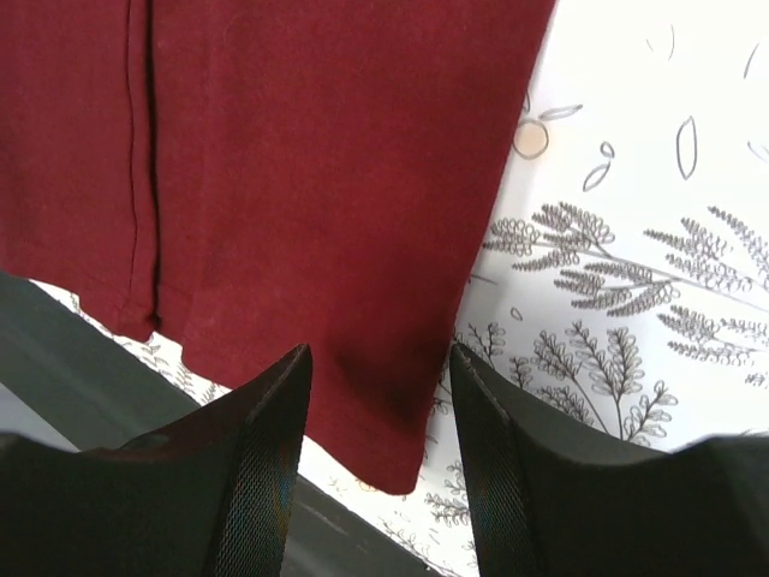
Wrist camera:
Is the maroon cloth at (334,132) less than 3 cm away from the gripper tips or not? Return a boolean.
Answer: False
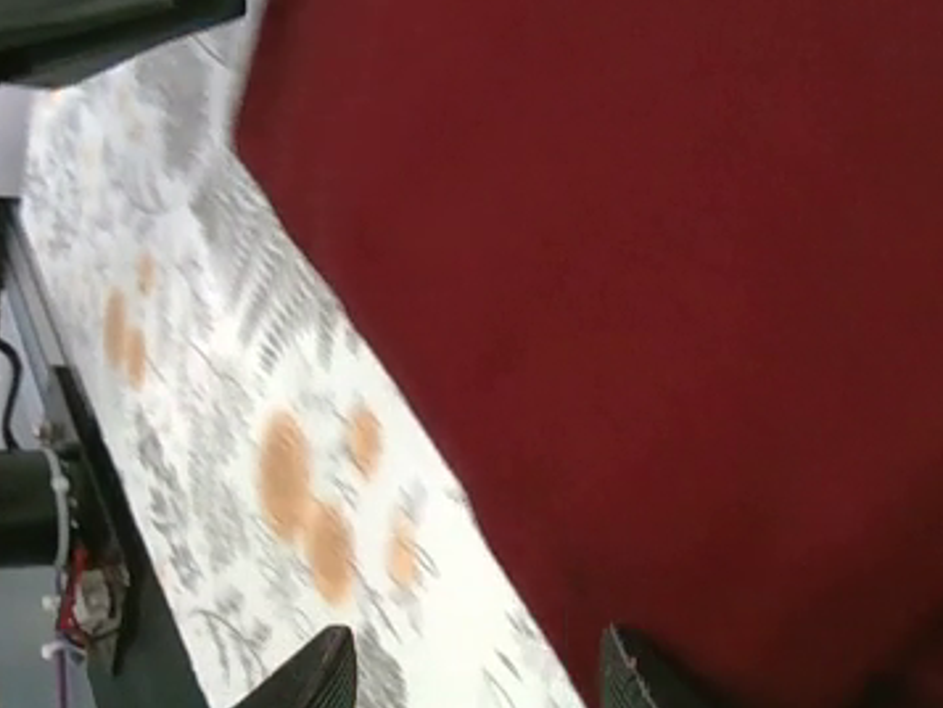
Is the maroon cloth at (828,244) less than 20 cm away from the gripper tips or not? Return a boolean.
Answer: True
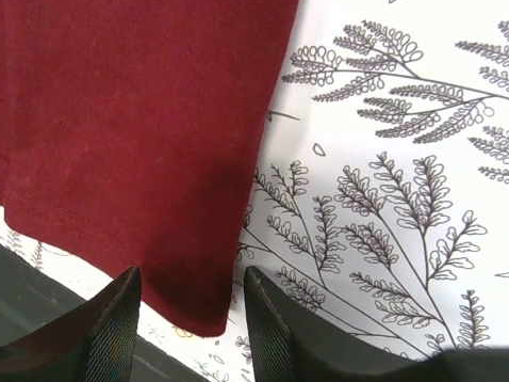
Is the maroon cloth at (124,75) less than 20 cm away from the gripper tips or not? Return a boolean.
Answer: True
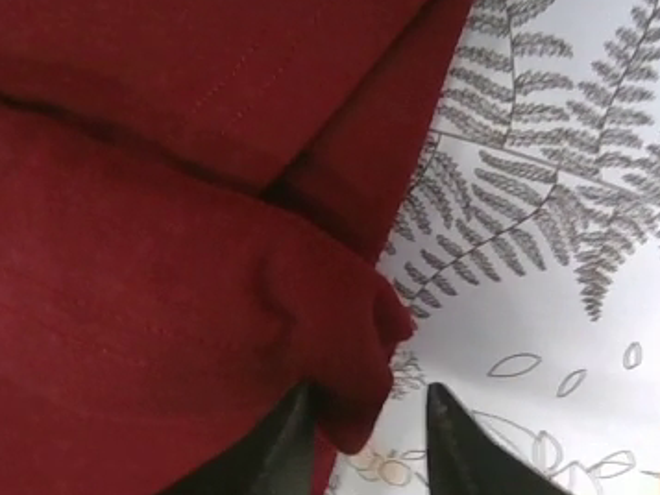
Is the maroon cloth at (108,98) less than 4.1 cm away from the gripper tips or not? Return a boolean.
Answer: False
